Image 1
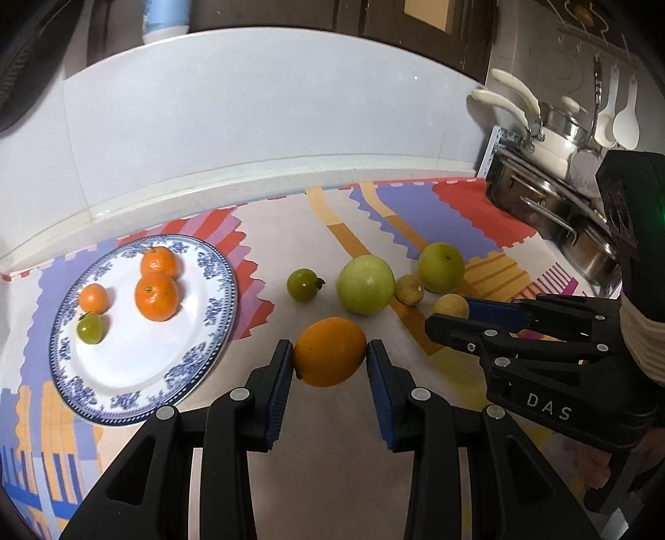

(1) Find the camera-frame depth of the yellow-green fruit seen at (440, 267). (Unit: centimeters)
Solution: ~21.9cm
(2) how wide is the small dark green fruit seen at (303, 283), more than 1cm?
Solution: yes
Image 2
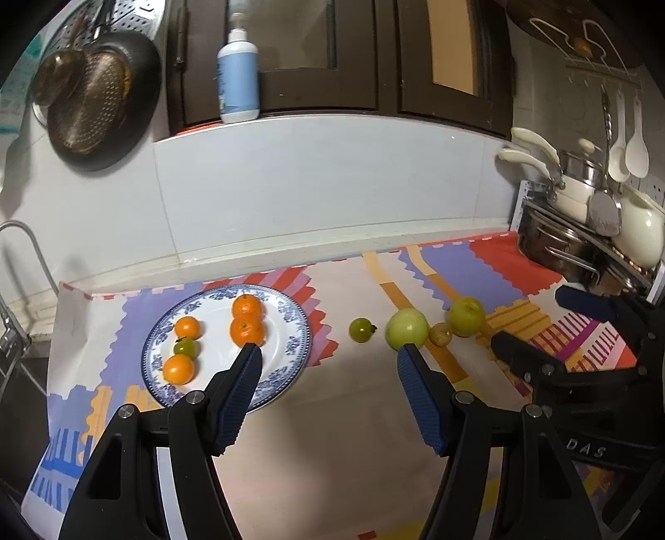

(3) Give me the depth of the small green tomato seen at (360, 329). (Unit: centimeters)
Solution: ~28.1cm
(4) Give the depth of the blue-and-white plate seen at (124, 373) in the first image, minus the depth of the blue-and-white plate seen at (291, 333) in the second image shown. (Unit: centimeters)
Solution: -15.0cm
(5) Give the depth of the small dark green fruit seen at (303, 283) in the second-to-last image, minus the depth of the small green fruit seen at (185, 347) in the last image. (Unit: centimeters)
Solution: -4.2cm
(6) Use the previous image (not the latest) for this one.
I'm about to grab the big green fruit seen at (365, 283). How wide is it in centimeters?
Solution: ~4.9cm
